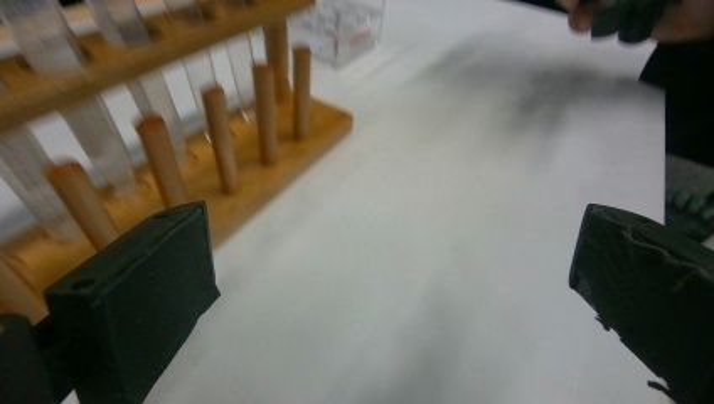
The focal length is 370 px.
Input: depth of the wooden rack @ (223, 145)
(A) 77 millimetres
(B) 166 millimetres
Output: B
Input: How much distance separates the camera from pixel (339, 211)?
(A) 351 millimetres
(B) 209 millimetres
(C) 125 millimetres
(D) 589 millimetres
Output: B
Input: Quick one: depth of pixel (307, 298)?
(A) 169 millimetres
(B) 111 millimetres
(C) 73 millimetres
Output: A
